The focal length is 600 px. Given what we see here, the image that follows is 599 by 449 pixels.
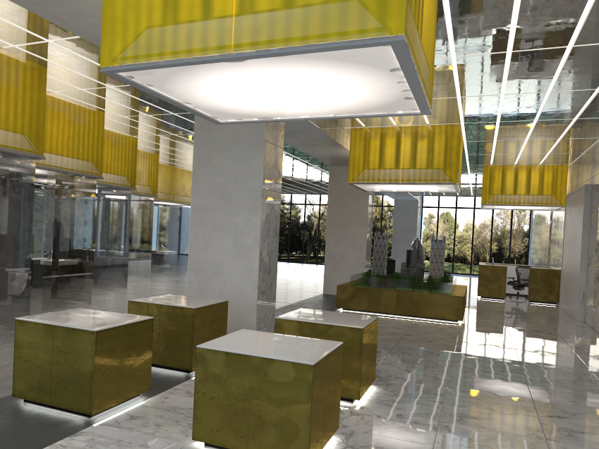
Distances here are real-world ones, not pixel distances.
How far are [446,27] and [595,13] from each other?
6.34ft

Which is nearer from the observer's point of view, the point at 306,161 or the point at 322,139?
the point at 322,139

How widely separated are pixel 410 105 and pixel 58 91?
10.1 metres

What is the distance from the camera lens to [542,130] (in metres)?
20.8

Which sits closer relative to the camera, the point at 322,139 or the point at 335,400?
the point at 335,400

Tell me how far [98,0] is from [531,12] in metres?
6.46

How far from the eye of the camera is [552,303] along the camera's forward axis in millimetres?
29196

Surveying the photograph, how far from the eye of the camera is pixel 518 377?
12.6 meters

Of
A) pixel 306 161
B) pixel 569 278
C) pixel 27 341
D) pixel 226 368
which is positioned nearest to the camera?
pixel 226 368

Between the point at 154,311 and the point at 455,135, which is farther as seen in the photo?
the point at 455,135

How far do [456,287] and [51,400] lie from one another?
1828 centimetres

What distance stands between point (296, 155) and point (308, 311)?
17.6 metres

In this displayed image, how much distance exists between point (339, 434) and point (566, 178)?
2423cm

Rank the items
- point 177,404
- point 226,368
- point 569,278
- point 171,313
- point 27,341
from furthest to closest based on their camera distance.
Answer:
point 569,278, point 171,313, point 177,404, point 27,341, point 226,368

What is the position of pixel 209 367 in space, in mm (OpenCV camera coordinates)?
(-966, 1567, 6551)

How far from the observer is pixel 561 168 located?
29.3 m

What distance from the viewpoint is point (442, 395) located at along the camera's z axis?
1049 centimetres

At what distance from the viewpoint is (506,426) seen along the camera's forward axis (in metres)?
9.10

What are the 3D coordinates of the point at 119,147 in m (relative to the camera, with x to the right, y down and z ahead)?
(-6.47, -2.88, 21.49)

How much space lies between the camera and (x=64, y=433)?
645cm

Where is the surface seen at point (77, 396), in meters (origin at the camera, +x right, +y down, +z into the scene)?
(-2.66, 2.13, 6.97)

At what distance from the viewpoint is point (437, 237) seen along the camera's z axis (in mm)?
22667

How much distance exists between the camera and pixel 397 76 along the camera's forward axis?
6.89 meters
